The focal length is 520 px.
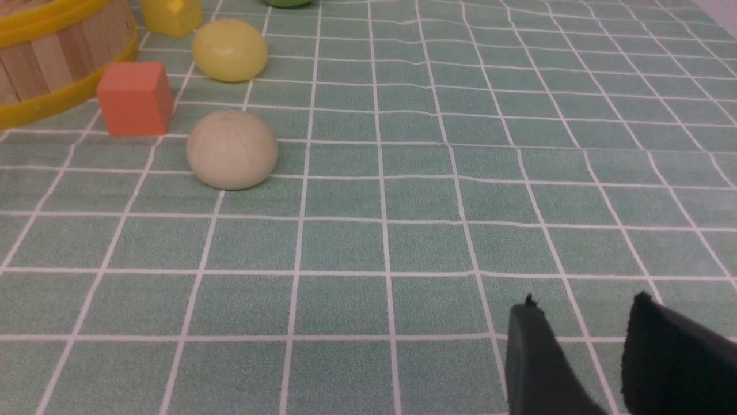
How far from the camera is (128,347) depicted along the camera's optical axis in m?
0.235

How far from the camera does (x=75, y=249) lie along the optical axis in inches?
10.89

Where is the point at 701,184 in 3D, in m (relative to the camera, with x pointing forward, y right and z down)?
(0.345, 0.211, -0.021)

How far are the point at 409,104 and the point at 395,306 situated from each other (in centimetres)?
19.5

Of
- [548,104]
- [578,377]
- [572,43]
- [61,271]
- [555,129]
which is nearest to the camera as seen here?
[578,377]

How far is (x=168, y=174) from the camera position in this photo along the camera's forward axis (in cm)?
32.5

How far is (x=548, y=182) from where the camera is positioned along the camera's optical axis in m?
0.339

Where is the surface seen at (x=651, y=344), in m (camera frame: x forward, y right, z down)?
(0.106, 0.055, 0.026)

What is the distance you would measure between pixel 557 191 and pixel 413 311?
0.137 meters

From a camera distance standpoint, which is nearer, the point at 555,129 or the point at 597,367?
the point at 597,367

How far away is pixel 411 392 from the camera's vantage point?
226 millimetres

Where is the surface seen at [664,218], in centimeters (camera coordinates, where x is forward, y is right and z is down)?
(31.9, 17.3, 0.1)

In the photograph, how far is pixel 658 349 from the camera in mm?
103

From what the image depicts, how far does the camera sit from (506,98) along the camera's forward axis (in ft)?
1.367

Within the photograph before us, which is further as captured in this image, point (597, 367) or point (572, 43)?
point (572, 43)

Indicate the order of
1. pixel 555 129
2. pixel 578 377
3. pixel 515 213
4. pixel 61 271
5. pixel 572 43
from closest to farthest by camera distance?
pixel 578 377 < pixel 61 271 < pixel 515 213 < pixel 555 129 < pixel 572 43

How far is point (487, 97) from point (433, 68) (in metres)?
0.059

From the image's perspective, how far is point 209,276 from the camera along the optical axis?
267mm

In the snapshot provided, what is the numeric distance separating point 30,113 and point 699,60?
552 mm

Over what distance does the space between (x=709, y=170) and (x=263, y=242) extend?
0.986ft

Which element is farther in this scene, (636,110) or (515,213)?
(636,110)

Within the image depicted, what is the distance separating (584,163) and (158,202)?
0.275 m

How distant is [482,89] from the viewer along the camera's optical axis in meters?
0.426
